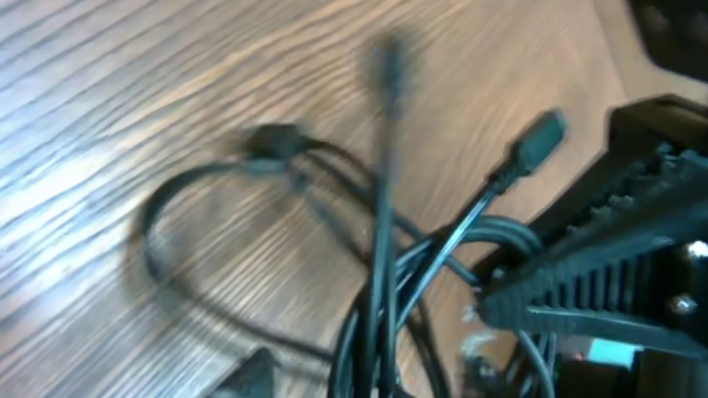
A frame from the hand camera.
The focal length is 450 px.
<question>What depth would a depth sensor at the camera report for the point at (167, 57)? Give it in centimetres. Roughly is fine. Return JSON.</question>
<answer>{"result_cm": 24}</answer>
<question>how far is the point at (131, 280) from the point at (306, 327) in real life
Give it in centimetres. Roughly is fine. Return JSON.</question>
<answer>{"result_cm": 10}</answer>
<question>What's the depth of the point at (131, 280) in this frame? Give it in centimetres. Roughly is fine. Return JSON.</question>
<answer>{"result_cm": 21}</answer>
